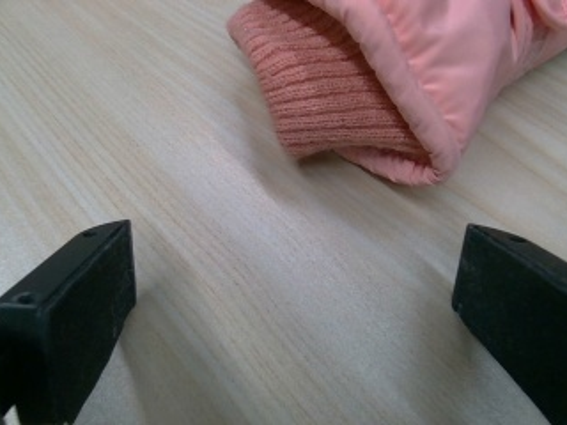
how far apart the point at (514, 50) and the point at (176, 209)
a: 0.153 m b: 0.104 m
b
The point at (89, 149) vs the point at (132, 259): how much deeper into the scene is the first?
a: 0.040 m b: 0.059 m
a
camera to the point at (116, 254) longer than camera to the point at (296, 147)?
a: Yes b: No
b
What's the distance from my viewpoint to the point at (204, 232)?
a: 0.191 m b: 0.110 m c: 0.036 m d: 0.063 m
b
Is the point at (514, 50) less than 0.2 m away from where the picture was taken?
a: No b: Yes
b
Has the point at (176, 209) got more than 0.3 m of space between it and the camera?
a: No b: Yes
a
